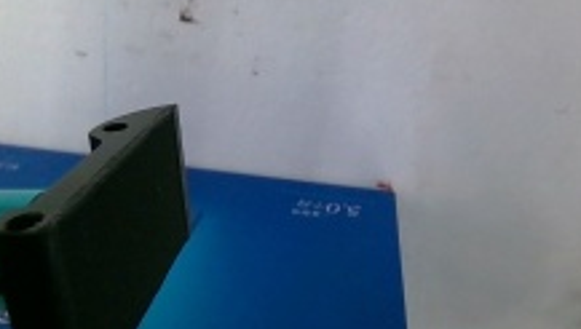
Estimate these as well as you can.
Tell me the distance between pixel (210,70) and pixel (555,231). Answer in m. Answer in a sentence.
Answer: My estimate is 0.211 m.
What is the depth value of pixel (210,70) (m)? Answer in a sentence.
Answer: The depth is 0.305 m.
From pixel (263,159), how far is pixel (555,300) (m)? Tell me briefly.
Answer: Approximately 0.193 m.
